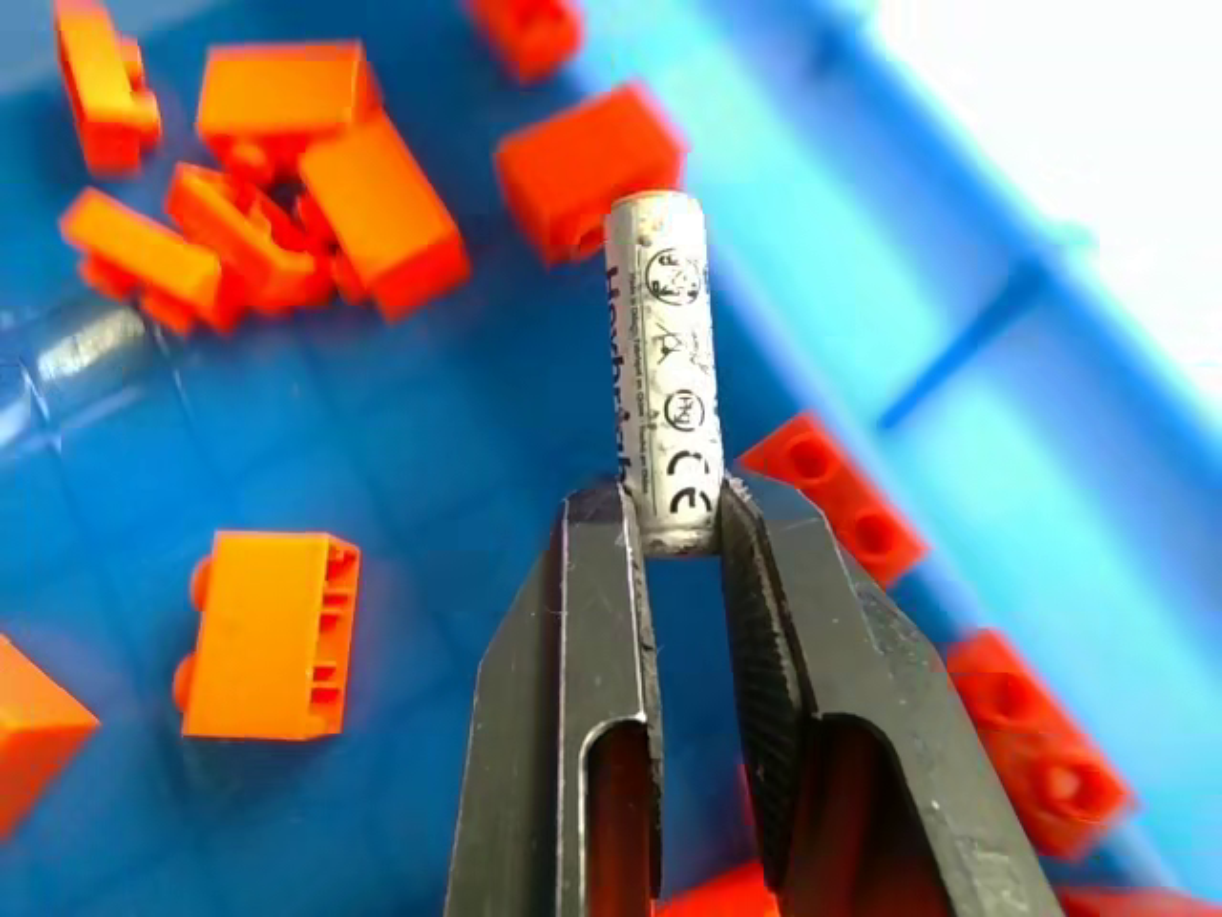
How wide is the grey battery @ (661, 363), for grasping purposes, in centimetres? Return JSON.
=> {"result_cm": 1.3}
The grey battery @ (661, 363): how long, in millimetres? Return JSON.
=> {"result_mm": 48}
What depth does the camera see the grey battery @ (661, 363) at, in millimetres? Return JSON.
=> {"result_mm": 96}
